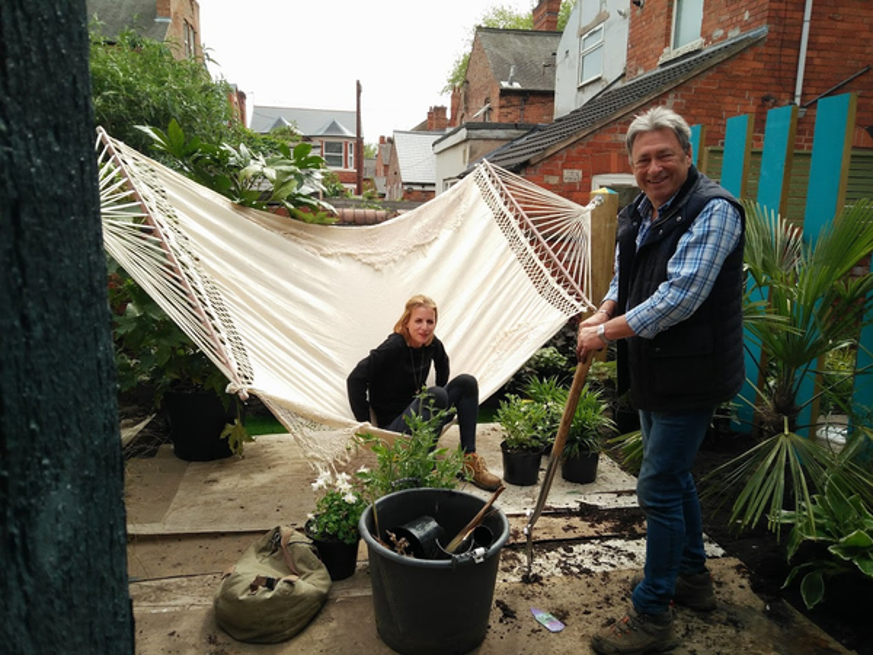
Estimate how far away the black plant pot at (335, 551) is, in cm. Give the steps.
Edge pixels: (308, 520), (342, 580)
Physical size ≈ 20.9 cm
Apparent size = √((342 - 308)² + (580 - 520)²) = 69 px
Focal length ≈ 620 px
Depth = focal length · physical size / apparent size = 620 · 20.9 / 69 = 187.8 cm
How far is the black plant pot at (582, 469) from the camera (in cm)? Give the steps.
Edge pixels: (561, 467), (598, 467)
Physical size ≈ 15.7 cm
Apparent size = 598 - 561 = 37 px
Depth = focal length · physical size / apparent size = 620 · 15.7 / 37 = 263.1 cm
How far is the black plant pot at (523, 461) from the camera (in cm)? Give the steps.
Edge pixels: (502, 441), (536, 483)
Physical size ≈ 22.6 cm
Apparent size = √((536 - 502)² + (483 - 441)²) = 54 px
Depth = focal length · physical size / apparent size = 620 · 22.6 / 54 = 259.5 cm
